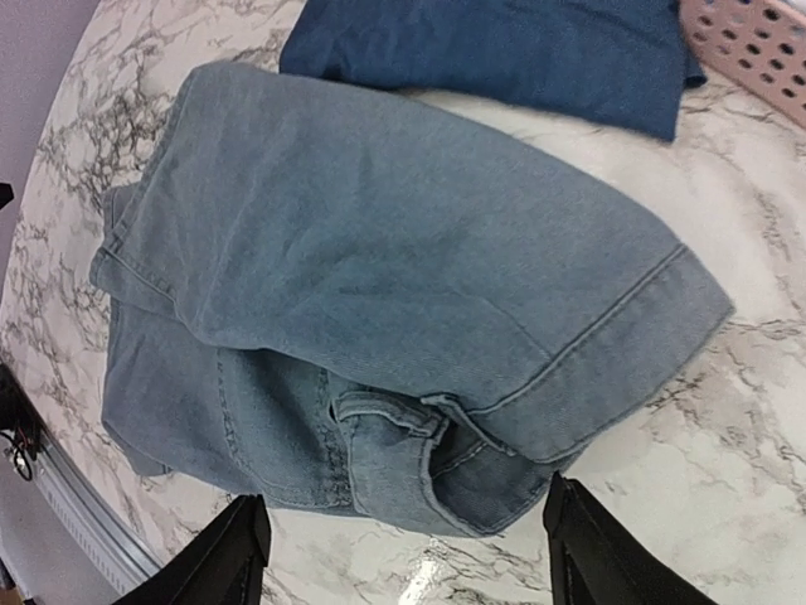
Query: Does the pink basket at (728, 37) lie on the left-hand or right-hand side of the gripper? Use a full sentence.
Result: To center on the pink basket at (728, 37), the arm must translate right.
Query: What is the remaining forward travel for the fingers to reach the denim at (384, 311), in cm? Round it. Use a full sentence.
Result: The denim at (384, 311) lies ahead of the gripper tips, along the gripper axis, by 11 centimetres.
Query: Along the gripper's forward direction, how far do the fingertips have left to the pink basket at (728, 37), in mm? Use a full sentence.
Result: Along where the gripper points, the separation between its tips and the pink basket at (728, 37) is 134 millimetres.
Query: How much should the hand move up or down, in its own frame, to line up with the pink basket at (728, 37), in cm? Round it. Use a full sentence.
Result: The TCP, moving up or down in the tool frame to center on the pink basket at (728, 37), needs to go 15 centimetres up.
